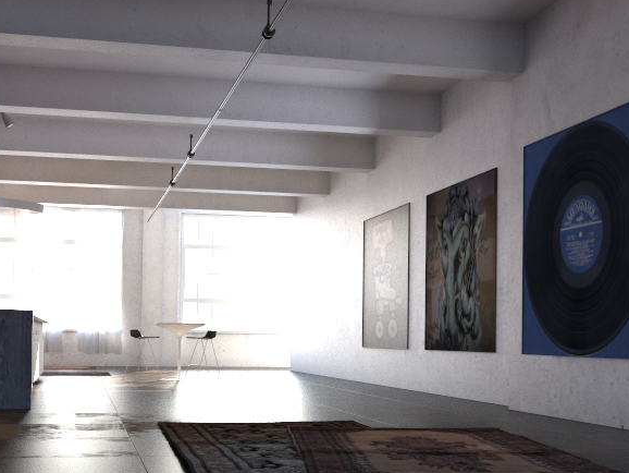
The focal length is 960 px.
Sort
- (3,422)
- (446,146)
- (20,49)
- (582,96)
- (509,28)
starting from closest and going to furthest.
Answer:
(3,422), (582,96), (509,28), (20,49), (446,146)

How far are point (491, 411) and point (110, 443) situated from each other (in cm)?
465

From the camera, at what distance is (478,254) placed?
1157cm

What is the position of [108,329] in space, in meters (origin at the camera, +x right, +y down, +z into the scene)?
(-4.90, 2.21, 22.70)

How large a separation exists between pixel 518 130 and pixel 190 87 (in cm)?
427

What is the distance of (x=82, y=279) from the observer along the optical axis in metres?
22.7

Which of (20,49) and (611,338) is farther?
(20,49)

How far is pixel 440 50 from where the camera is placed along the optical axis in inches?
392

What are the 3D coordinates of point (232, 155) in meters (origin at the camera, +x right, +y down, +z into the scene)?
(-1.30, -1.26, 15.27)

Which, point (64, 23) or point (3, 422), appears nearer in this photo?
point (3, 422)

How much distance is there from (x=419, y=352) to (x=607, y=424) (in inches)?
209

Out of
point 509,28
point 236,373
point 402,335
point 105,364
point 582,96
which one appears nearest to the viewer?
point 582,96

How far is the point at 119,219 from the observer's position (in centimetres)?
2324

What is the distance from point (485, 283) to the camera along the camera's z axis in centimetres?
1131

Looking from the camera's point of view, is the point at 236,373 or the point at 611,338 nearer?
the point at 611,338

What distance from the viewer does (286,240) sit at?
79.9ft

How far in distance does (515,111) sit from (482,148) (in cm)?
136

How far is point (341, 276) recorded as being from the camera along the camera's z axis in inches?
691

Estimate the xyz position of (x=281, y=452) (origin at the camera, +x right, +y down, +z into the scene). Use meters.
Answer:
(-0.20, 1.30, 5.73)

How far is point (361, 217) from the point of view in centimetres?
1640

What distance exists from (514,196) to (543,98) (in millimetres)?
1083

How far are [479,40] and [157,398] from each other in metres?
5.29

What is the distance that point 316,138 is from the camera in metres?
15.6
